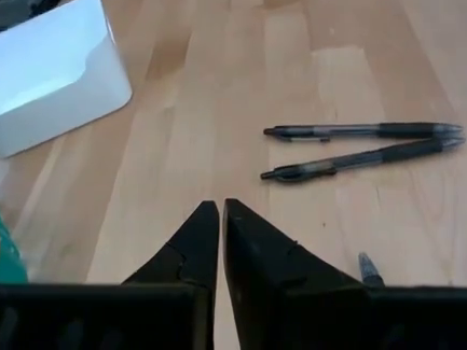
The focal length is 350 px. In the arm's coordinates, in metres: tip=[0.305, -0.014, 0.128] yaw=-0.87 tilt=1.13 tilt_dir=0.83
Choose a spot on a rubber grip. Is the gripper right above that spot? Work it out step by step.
Rubber grip: at (392, 129)
Where the gripper would land: (262, 346)
Gap right in the picture ≈ 0.122 m
Gap up in the picture ≈ 0.140 m
Picture right, in the arm's axes = (cos(yaw), sin(yaw)) = (cos(-0.87), sin(-0.87)) = (0.645, -0.764)
Picture up, in the arm's axes = (-sin(yaw), cos(yaw)) = (0.764, 0.645)
Move = gap right · picture right + gap up · picture up = 0.122 · (0.645, -0.764) + 0.140 · (0.764, 0.645) = (0.186, -0.003) m
Target = tip + move = (0.305, -0.014) + (0.186, -0.003) = (0.491, -0.017) m
Distance to move = √(0.186² + (-0.003)²) = 0.186 m
Lined up (within 0.02 m)? 0.186 ≥ 0.02, so no
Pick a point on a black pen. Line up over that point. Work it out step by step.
Black pen: at (296, 172)
Where the gripper would land: (262, 346)
Gap right in the picture ≈ 0.044 m
Gap up in the picture ≈ 0.116 m
Picture right, in the arm's axes = (cos(yaw), sin(yaw)) = (cos(-0.87), sin(-0.87)) = (0.645, -0.764)
Picture up, in the arm's axes = (-sin(yaw), cos(yaw)) = (0.764, 0.645)
Move = gap right · picture right + gap up · picture up = 0.044 · (0.645, -0.764) + 0.116 · (0.764, 0.645) = (0.117, 0.041) m
Target = tip + move = (0.305, -0.014) + (0.117, 0.041) = (0.422, 0.027) m
Distance to move = √(0.117² + 0.041²) = 0.124 m
Already lined up (within 0.02 m)? 0.124 ≥ 0.02, so no
